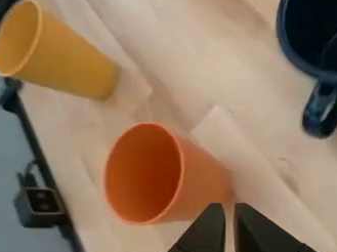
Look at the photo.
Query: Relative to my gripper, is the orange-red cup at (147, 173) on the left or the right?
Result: Left
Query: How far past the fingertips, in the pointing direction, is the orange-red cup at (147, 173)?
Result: About 0.179m
